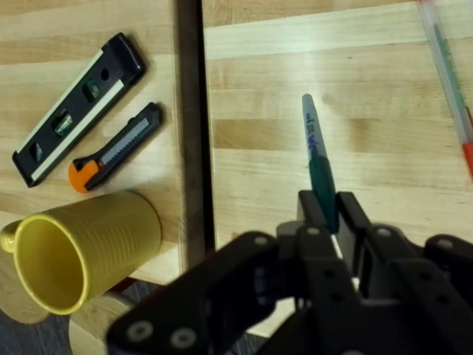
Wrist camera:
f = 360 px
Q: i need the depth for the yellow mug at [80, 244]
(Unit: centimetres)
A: approximately 28.2 centimetres
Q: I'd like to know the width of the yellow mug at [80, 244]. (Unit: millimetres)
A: approximately 80 millimetres
